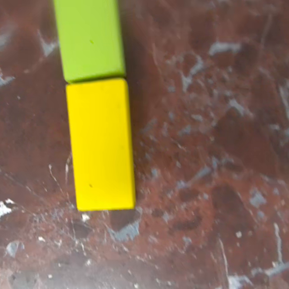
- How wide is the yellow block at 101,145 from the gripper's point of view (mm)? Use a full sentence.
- To grasp the yellow block at 101,145, the gripper must open about 31 millimeters.
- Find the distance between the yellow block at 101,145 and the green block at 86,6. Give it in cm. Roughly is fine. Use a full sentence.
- The segment joining the yellow block at 101,145 and the green block at 86,6 has a length of 6 centimeters.
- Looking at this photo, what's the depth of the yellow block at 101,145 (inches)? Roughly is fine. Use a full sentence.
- The distance between the lens and the yellow block at 101,145 is 6 inches.
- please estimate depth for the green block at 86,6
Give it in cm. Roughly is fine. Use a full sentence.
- The estimated depth of the green block at 86,6 from the camera is 15 centimeters.
